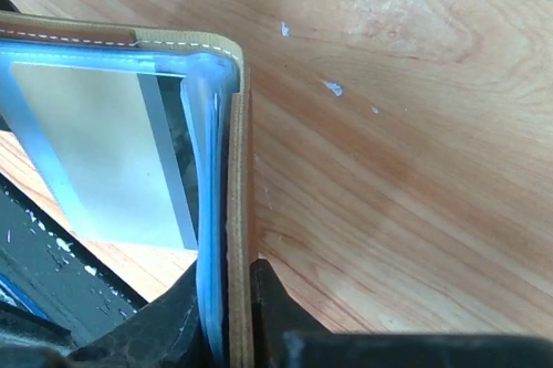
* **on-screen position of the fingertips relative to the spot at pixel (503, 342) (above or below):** Above.
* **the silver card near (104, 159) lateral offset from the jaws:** Left by 1.5in.
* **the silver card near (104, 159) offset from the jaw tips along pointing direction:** 0.8in.
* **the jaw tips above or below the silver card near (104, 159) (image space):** Below.
